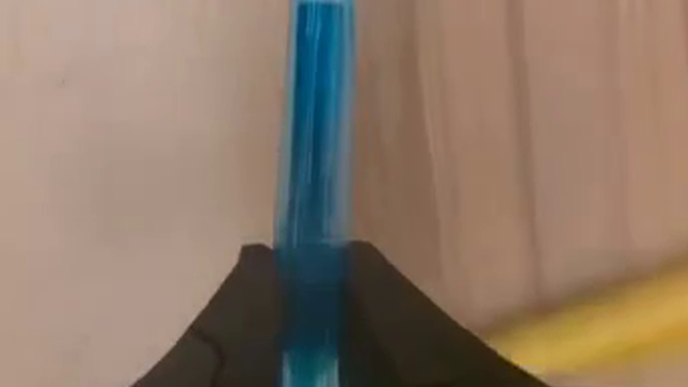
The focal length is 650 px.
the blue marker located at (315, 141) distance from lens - 10.5 cm
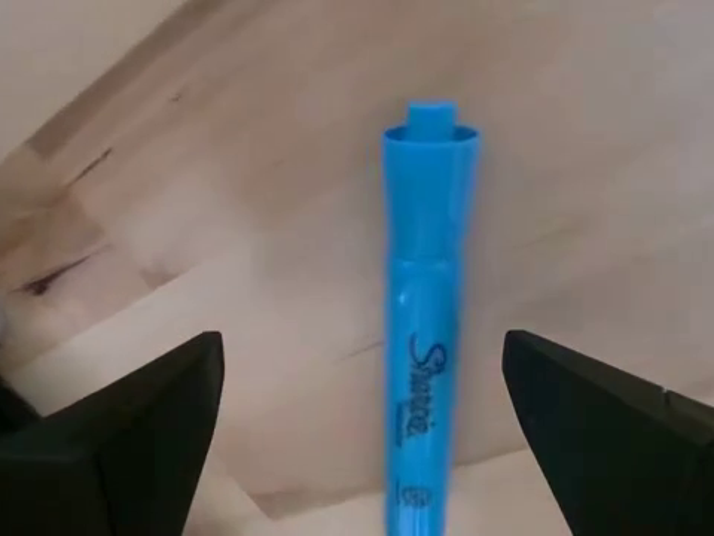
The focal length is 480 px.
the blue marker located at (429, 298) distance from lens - 10.2 cm
